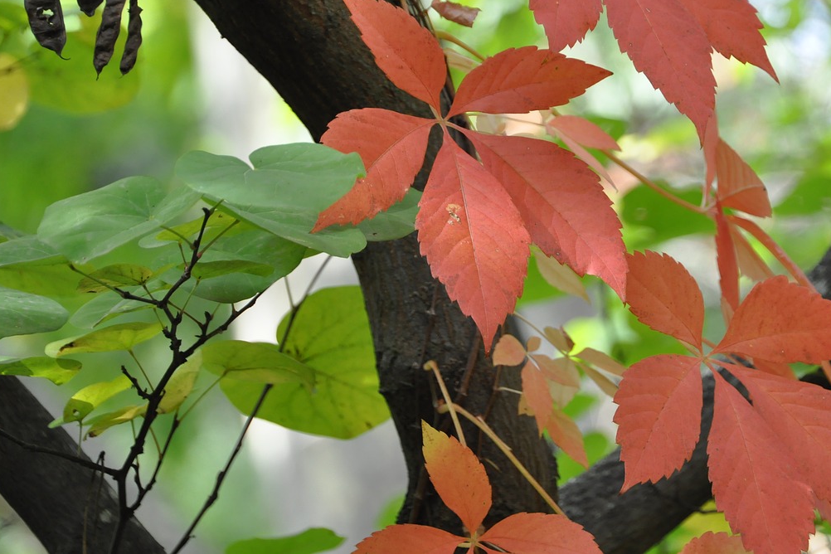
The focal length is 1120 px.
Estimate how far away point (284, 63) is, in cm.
60.9
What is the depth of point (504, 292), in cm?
47.3
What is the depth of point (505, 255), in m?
0.479
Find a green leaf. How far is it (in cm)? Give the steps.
Location: (281, 190)
Edges: (179, 164), (362, 235)
Size in the image = sqrt((362 - 179)^2 + (235 - 164)^2) = 196 px
True size ≈ 8.1 cm
Distance from the camera = focal length * true size / size in the image = 1120 * 8.1 / 196 = 46.3 cm
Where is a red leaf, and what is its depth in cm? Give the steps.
Location: (473, 238)
Edges: (445, 133), (490, 346)
Size in the image = sqrt((490 - 445)^2 + (346 - 133)^2) = 218 px
True size ≈ 9.3 cm
Distance from the camera = focal length * true size / size in the image = 1120 * 9.3 / 218 = 47.8 cm
